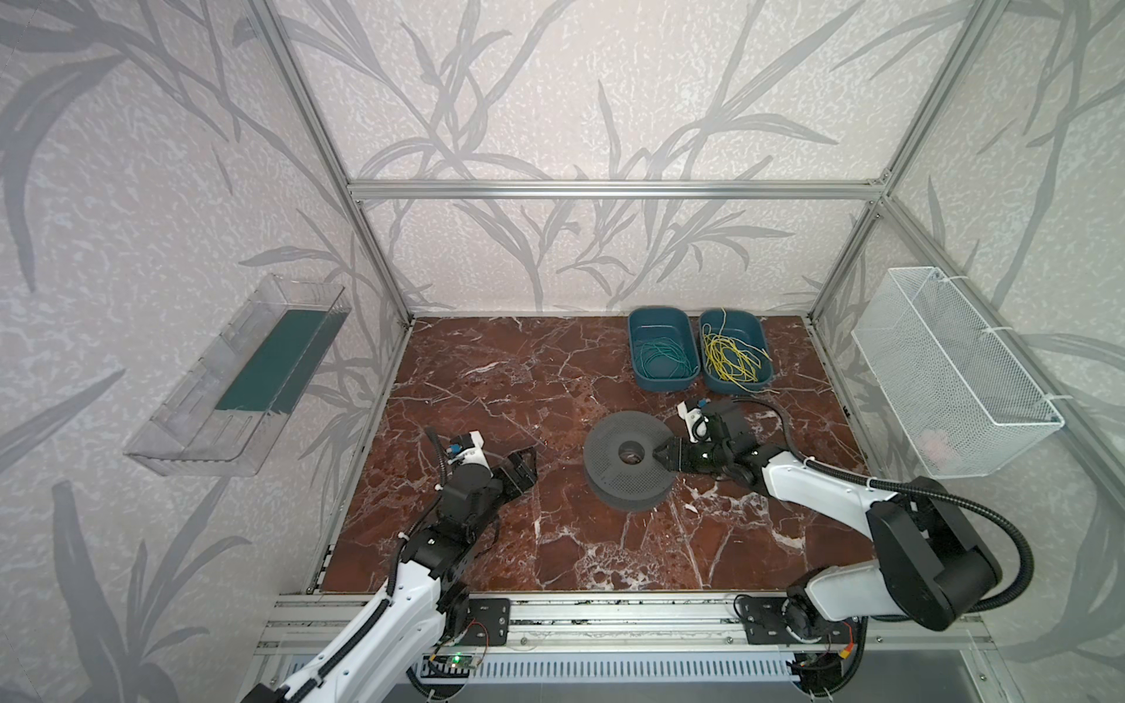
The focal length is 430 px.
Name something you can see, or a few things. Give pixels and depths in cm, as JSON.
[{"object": "aluminium frame", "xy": [392, 282], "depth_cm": 115.7}, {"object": "green cable", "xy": [658, 363], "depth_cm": 113.9}]
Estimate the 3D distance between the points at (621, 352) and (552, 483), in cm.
40.1
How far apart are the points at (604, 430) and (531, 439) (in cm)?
18.0
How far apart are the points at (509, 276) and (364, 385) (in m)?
0.462
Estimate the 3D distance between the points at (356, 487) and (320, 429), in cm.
14.3
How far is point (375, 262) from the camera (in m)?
1.091
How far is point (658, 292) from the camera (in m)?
1.230
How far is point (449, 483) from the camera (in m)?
0.625
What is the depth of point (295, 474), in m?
0.836
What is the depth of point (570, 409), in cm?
104.2
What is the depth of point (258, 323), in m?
0.734
